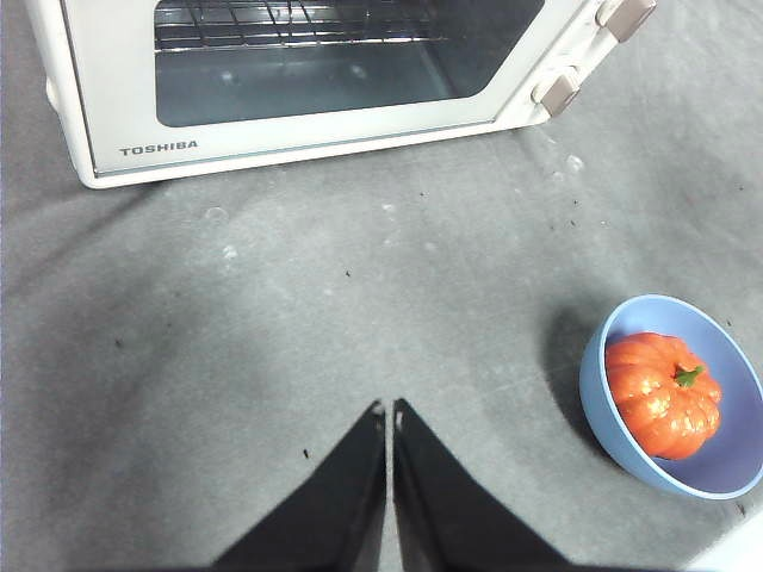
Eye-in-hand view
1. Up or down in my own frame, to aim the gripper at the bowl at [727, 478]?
In the gripper's frame, pointing straight at the bowl at [727, 478] requires the gripper to move down.
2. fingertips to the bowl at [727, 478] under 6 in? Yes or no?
No.
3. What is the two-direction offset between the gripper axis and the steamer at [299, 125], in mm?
The alignment correction needed for the steamer at [299, 125] in the gripper's frame is 59 mm to the left and 47 mm up.
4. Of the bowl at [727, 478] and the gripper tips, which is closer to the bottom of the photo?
The bowl at [727, 478] is nearer the bottom of the photo than the gripper tips.
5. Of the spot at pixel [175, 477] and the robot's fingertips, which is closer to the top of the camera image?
The robot's fingertips are nearer the top of the camera image than the spot at pixel [175, 477].
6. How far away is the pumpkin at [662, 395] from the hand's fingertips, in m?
My estimate: 0.283 m.
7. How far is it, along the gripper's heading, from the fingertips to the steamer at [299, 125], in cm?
I'd say 25.1 cm.
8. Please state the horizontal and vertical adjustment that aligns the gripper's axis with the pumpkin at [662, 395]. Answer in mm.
It's 171 mm to the right and 114 mm down.
